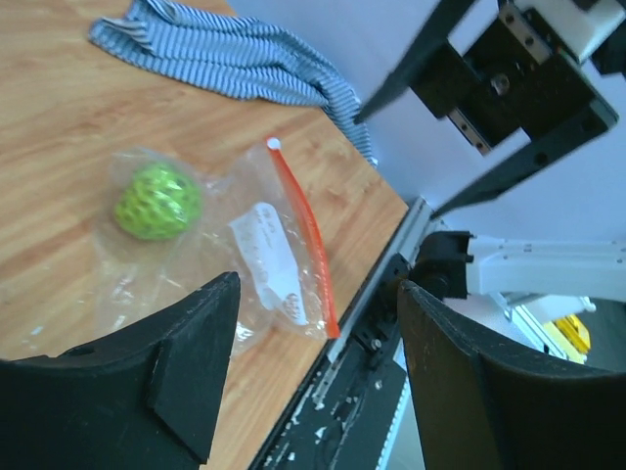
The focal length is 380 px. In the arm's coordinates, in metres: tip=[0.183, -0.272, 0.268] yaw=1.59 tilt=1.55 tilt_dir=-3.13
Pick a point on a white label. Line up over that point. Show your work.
White label: at (261, 240)
Spot straight below the gripper: (140, 416)
Error right in the image ≈ 0.047 m
Error up in the image ≈ 0.155 m
Image right, in the arm's axes = (cos(yaw), sin(yaw)) = (cos(1.59), sin(1.59)) = (-0.019, 1.000)
Image up, in the arm's axes = (-sin(yaw), cos(yaw)) = (-1.000, -0.019)
Move = error right × image right + error up × image up = 0.047 × (-0.019, 1.000) + 0.155 × (-1.000, -0.019) = (-0.156, 0.044) m
Target = tip + move = (0.183, -0.272) + (-0.156, 0.044) = (0.027, -0.228) m
Length of the move = √((-0.156)² + 0.044²) = 0.162 m
Lined up to begin with (within 0.02 m)? 0.162 ≥ 0.02, so no
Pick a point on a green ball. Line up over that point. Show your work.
Green ball: at (159, 206)
Spot straight below the gripper: (140, 416)
Error right in the image ≈ -0.050 m, after correcting for the viewing angle (in raw pixels, the point is right of the landing spot)
Error up in the image ≈ 0.154 m
Image right, in the arm's axes = (cos(yaw), sin(yaw)) = (cos(1.59), sin(1.59)) = (-0.019, 1.000)
Image up, in the arm's axes = (-sin(yaw), cos(yaw)) = (-1.000, -0.019)
Move = error right × image right + error up × image up = -0.050 × (-0.019, 1.000) + 0.154 × (-1.000, -0.019) = (-0.153, -0.053) m
Target = tip + move = (0.183, -0.272) + (-0.153, -0.053) = (0.030, -0.325) m
Length of the move = √((-0.153)² + (-0.053)²) = 0.162 m
Lined up to begin with (within 0.02 m)? 0.162 ≥ 0.02, so no
